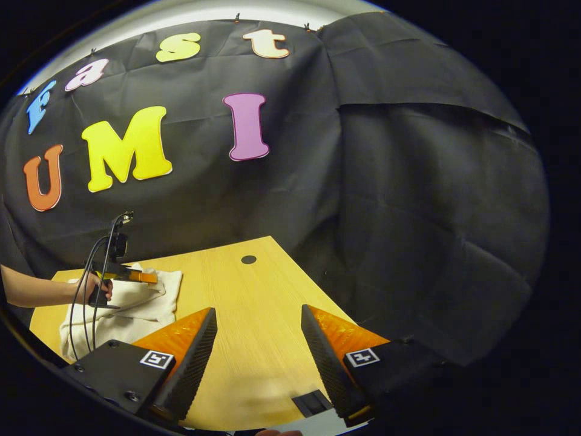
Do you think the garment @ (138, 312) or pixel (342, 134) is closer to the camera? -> The garment @ (138, 312).
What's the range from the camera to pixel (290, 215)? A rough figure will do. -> 33 inches.
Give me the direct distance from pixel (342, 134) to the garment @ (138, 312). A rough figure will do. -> 41 inches.
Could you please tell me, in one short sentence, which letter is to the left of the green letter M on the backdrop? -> The M is actually yellow, not green, and the letter to its left is a U.
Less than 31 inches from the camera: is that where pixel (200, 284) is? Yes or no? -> Yes.
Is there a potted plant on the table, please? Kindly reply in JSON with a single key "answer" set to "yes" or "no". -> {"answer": "no"}
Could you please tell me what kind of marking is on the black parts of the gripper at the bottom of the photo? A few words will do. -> Black-and-white square tag markers
